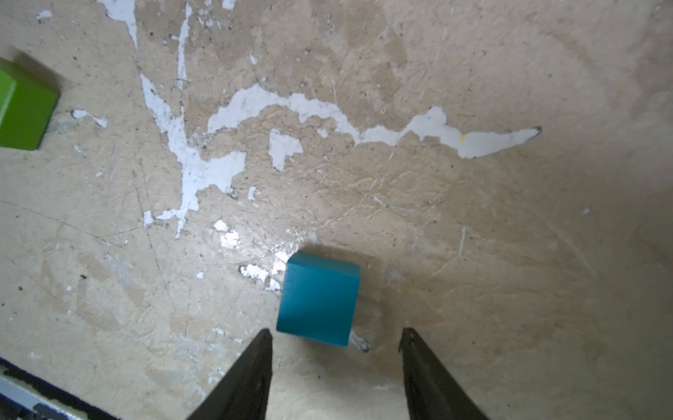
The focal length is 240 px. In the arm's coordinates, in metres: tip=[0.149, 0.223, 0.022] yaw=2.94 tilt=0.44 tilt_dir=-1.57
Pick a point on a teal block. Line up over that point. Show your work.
Teal block: pixel (321, 285)
Going straight down, the gripper lands at: (333, 342)
Error right in the picture ≈ -0.006 m
Error up in the picture ≈ 0.022 m
Picture right, in the arm's axes = (cos(yaw), sin(yaw)) = (cos(2.94), sin(2.94)) = (-0.980, 0.200)
Picture up, in the arm's axes = (-sin(yaw), cos(yaw)) = (-0.200, -0.980)
Move = error right × picture right + error up × picture up = -0.006 × (-0.980, 0.200) + 0.022 × (-0.200, -0.980) = (0.001, -0.023) m
New position = tip + move = (0.149, 0.223) + (0.001, -0.023) = (0.150, 0.200) m
Length of the move = √(0.001² + (-0.023)²) = 0.023 m
Lined up before moving (within 0.02 m)? 0.023 ≥ 0.02, so no
